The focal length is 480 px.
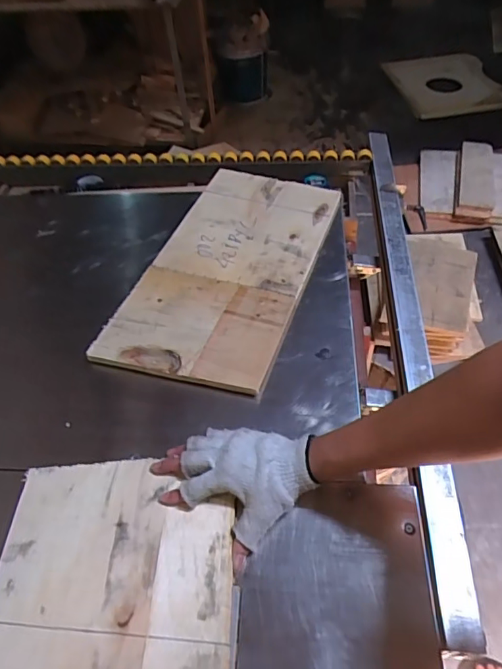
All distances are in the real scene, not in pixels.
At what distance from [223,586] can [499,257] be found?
1491 millimetres

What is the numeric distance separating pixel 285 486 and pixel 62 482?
0.263 metres

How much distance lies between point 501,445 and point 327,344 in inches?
12.29

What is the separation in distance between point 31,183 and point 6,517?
78.4 centimetres

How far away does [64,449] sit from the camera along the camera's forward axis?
0.607 meters

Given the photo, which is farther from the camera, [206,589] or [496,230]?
[496,230]

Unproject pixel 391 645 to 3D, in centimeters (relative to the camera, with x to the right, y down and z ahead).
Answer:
(13.5, 29.8, 45.6)

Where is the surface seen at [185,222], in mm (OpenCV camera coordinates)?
(-115, -197, 841)

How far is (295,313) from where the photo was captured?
0.703 meters

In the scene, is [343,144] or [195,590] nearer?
[195,590]

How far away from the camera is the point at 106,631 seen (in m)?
0.464

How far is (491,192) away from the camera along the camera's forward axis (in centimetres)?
176.0

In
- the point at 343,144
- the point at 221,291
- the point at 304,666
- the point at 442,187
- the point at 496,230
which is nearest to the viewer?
the point at 304,666

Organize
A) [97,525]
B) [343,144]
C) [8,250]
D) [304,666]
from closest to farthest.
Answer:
[304,666]
[97,525]
[8,250]
[343,144]

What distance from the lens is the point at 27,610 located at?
477 mm

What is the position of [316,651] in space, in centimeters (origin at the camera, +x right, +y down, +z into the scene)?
(6.3, 30.4, 45.6)

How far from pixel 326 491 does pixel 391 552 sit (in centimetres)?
8.9

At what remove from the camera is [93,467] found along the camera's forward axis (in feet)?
1.867

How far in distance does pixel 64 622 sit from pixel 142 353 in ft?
1.072

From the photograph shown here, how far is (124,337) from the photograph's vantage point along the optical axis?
69.2 cm

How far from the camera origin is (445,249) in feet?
5.049

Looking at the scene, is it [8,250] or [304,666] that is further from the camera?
[8,250]

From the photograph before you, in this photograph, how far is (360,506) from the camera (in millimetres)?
532
